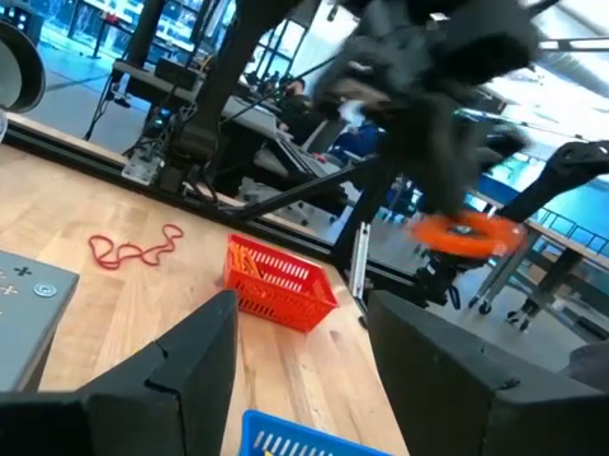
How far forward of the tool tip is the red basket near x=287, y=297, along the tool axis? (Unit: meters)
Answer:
0.357
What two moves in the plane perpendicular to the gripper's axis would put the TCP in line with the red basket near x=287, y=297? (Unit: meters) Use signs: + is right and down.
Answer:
[0.014, 0.194]
